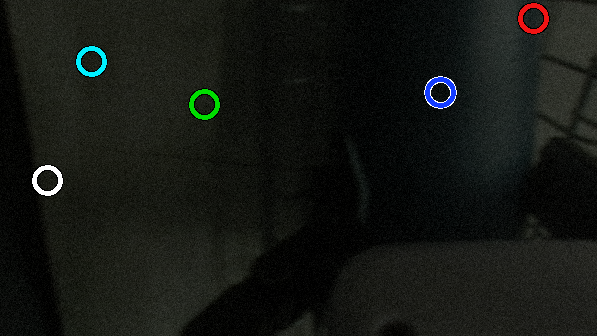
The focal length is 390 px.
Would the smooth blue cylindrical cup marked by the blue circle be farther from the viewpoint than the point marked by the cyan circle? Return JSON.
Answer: {"answer": false}
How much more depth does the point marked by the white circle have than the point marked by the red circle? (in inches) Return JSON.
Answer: {"answer_in": 4.1}
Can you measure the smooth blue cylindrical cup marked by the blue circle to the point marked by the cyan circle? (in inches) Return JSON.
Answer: {"answer_in": 6.7}
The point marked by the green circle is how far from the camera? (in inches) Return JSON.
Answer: {"answer_in": 8.2}
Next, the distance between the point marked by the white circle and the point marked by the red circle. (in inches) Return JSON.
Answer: {"answer_in": 10.0}
